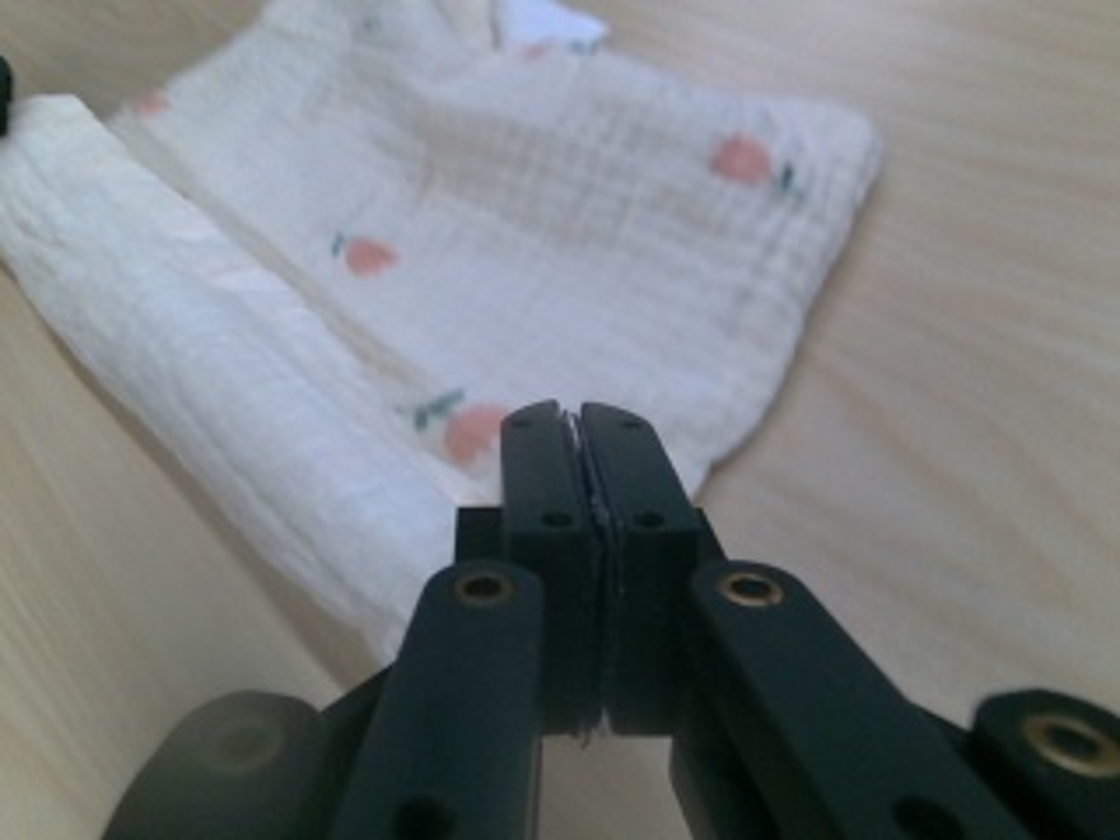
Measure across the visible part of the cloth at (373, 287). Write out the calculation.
Actual size ≈ 20.0 cm
Edges: (138, 414), (729, 95)
Size in pixels = √((729 − 138)² + (414 − 95)²) = 672 px
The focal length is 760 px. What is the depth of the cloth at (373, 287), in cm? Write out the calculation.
Distance from the camera = focal length × actual size / size in pixels = 760 × 20.0 / 672 = 22.6 cm
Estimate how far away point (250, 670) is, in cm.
15.8
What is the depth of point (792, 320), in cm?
18.5
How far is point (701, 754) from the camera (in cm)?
7.2
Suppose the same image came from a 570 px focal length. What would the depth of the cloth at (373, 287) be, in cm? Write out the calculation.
Distance from the camera = focal length × actual size / size in pixels = 570 × 20.0 / 672 = 17.0 cm
